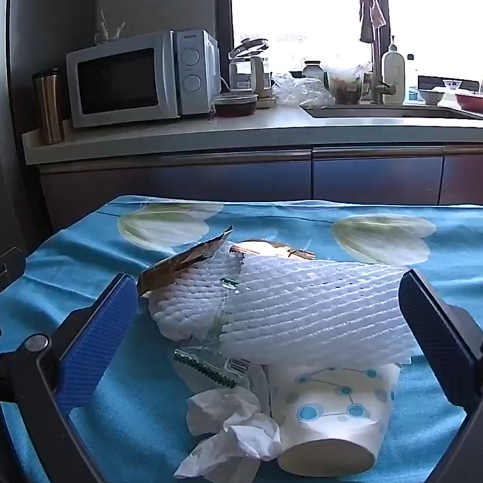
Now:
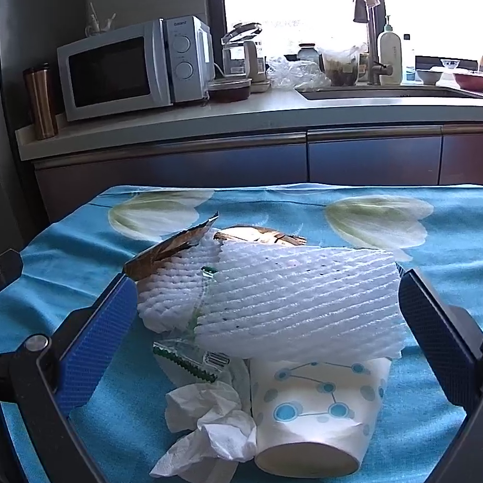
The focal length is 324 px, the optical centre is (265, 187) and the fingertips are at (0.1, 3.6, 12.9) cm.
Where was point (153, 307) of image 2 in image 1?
[172, 316]
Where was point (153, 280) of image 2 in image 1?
[170, 290]
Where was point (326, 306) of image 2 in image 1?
[344, 316]
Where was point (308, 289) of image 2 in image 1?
[327, 300]
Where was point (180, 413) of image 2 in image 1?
[203, 416]
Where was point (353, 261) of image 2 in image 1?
[367, 275]
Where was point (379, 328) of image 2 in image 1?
[392, 336]
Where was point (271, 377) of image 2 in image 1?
[291, 381]
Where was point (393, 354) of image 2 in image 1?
[404, 360]
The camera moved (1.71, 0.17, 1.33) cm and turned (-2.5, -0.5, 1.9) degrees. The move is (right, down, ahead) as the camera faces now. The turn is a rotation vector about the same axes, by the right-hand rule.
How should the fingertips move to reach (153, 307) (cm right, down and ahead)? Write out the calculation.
Match in image 1: (172, 316)
Lens distortion: too large to triangulate
Depth ~ 22.0 cm
Right of the camera ~ -8.5 cm
Down from the camera ~ 9.0 cm
From the fingertips = (right, down, depth) - fingertips = (-8.5, 9.0, 22.0) - (0.1, 3.6, 12.9) = (-8.6, 5.4, 9.1) cm
Is that point where the fingertips would close? no
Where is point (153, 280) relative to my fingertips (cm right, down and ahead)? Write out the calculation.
Match in image 1: (170, 290)
Lens distortion: too large to triangulate
Depth ~ 24.1 cm
Right of the camera ~ -9.0 cm
Down from the camera ~ 7.5 cm
From the fingertips = (right, down, depth) - fingertips = (-9.0, 7.5, 24.1) - (0.1, 3.6, 12.9) = (-9.1, 3.9, 11.2) cm
Is that point where the fingertips would close? no
